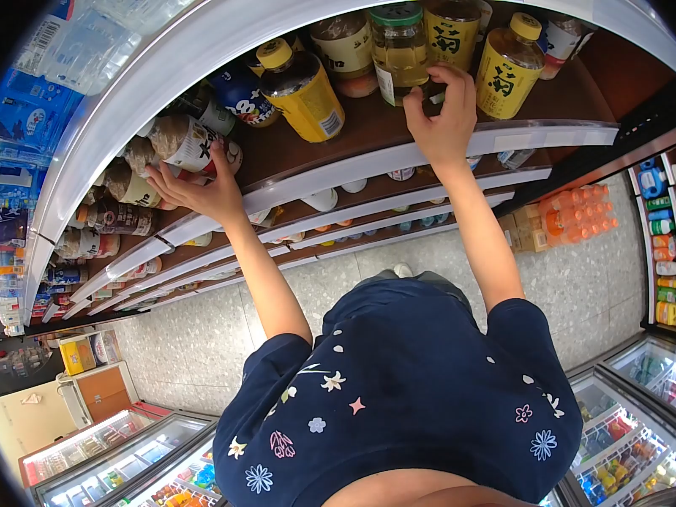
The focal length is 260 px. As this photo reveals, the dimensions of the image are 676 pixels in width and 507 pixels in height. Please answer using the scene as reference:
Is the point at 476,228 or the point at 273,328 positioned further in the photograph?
the point at 273,328

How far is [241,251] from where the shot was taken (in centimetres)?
36.4

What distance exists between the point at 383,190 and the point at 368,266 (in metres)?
0.874

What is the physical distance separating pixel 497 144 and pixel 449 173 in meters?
0.107

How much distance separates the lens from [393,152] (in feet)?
1.057

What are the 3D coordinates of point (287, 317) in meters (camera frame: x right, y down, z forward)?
(-0.078, 0.097, 0.382)

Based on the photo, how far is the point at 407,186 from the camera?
0.648 meters

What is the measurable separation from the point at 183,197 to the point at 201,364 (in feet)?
7.511

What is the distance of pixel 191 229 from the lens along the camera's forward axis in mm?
439

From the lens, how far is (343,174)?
345 mm

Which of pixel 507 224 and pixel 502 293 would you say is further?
pixel 507 224

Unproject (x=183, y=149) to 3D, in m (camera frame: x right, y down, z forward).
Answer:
(-0.190, -0.130, 0.258)

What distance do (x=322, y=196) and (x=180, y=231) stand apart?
1.024 ft

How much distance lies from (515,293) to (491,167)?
0.406 meters

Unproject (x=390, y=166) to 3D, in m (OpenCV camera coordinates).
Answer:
(0.070, -0.119, 0.331)

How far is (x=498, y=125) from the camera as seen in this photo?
26.1 centimetres

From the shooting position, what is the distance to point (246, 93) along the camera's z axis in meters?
0.272

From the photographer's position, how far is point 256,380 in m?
0.264

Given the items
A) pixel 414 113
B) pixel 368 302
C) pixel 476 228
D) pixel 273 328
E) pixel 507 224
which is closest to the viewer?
pixel 414 113

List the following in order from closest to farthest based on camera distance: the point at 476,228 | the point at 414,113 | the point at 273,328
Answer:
the point at 414,113
the point at 476,228
the point at 273,328

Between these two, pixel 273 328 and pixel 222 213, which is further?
pixel 273 328

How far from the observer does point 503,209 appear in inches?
40.53

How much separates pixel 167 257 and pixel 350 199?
29.65 inches
